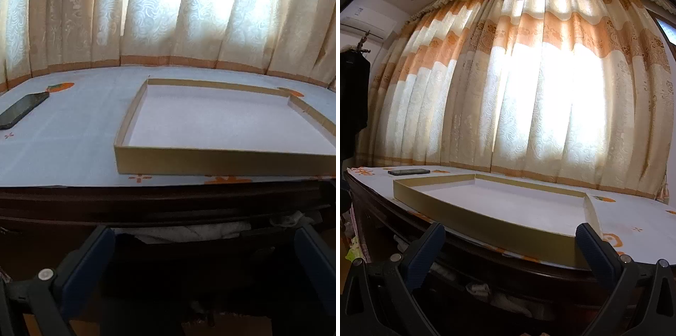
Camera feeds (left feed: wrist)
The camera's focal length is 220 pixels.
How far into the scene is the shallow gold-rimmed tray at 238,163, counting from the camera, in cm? 20.8
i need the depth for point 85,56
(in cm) 63.9
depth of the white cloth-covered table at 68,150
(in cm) 24.8
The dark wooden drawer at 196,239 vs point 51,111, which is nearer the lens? dark wooden drawer at 196,239
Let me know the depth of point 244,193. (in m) 0.207
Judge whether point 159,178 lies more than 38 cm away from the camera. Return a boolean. false
